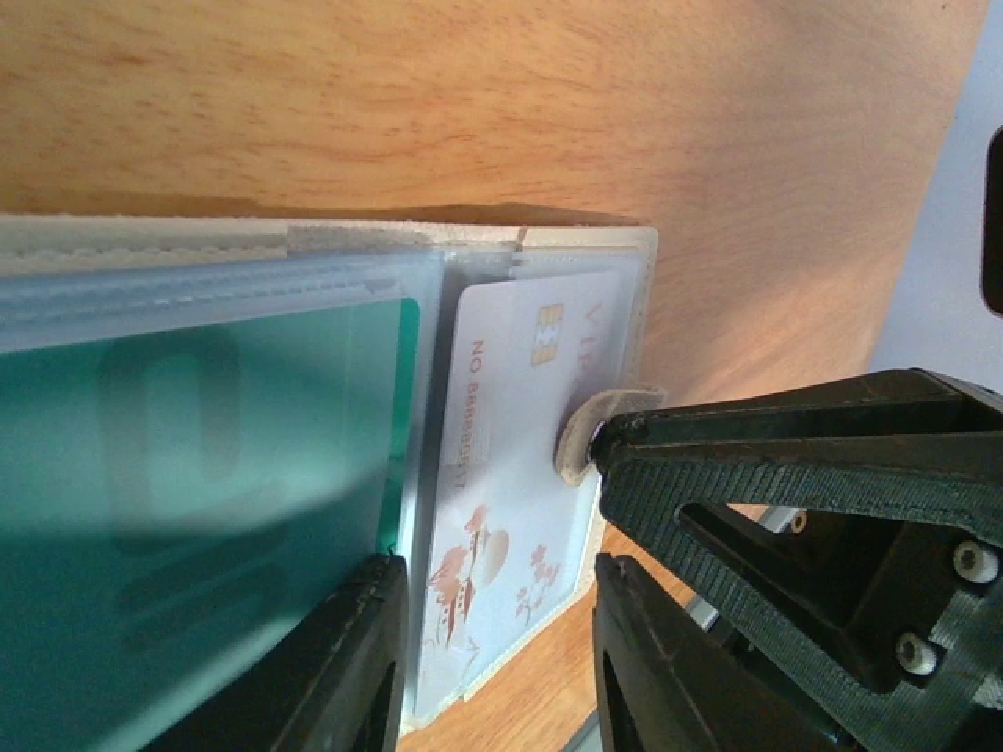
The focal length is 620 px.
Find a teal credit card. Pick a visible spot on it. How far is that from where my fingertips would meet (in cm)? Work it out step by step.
Where the fingertips would meet: pixel (500, 588), depth ≈ 9.5 cm
Teal credit card: pixel (199, 477), depth ≈ 6.4 cm
Ahead = object depth - fingertip depth = 6.4 - 9.5 = -3.1 cm
Right of the fingertips ≈ -3.2 cm
Down from the fingertips ≈ -2.3 cm
Total distance = √(ahead² + right² + down²) = √((-3.1)² + (-3.2)² + (-2.3)²) = 5.0 cm
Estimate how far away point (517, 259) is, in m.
0.103
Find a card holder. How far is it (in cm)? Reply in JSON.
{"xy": [224, 387], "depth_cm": 6.4}
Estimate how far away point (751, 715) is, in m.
0.056
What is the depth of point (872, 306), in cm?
45.0
